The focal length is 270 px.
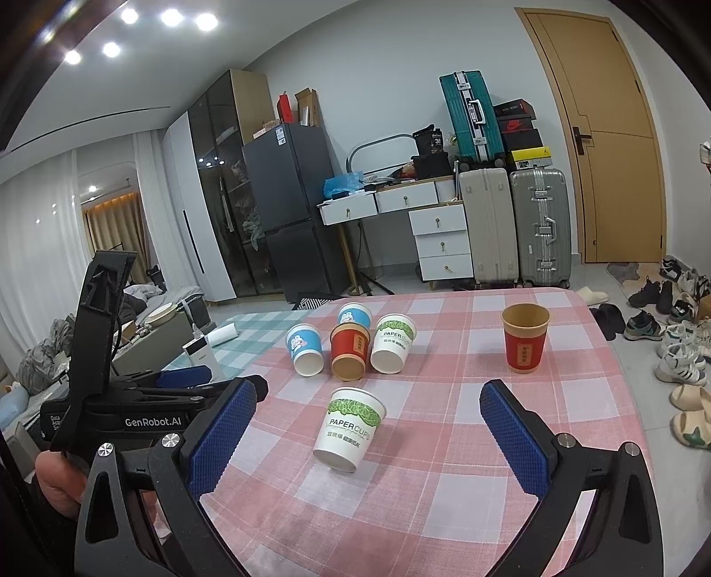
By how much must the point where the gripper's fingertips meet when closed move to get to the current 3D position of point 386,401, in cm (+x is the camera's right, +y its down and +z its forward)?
(2.6, 10.2, 25.2)

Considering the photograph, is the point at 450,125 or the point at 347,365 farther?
the point at 450,125

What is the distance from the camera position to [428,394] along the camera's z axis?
0.37 meters

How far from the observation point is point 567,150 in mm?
1403

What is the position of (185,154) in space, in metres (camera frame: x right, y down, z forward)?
(-2.064, -1.737, 2.217)

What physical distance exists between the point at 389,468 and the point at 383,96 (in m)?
2.42

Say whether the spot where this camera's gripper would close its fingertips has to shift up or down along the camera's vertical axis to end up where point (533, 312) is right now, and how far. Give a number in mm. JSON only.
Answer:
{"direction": "up", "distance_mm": 29}

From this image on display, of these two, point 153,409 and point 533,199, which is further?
point 533,199

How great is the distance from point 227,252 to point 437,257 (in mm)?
2177

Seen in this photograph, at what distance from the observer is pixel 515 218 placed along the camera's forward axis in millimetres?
1419

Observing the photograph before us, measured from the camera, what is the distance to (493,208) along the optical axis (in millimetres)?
1441

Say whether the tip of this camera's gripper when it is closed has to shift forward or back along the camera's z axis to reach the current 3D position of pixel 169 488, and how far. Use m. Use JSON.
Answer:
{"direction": "back", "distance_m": 0.084}

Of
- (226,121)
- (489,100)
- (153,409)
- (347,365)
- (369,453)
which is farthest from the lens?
(226,121)

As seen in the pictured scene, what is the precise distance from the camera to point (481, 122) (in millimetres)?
1251

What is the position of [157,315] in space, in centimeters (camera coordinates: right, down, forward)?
(-95.9, 3.9, 97.6)

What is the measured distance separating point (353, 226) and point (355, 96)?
1.22 m

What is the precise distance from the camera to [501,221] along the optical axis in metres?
1.46

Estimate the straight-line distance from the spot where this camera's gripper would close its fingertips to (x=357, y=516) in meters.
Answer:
0.20

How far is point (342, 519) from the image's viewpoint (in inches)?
8.68

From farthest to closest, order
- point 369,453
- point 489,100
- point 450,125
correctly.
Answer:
1. point 450,125
2. point 489,100
3. point 369,453

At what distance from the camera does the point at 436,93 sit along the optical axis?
159.0 centimetres

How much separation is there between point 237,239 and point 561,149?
3.04 m

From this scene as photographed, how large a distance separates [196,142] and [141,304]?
185.6 cm

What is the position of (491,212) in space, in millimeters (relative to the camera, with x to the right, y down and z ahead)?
(748, -572, 1454)

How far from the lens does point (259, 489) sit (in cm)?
26.8

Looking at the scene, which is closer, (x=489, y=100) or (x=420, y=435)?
(x=420, y=435)

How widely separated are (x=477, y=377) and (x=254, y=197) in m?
2.27
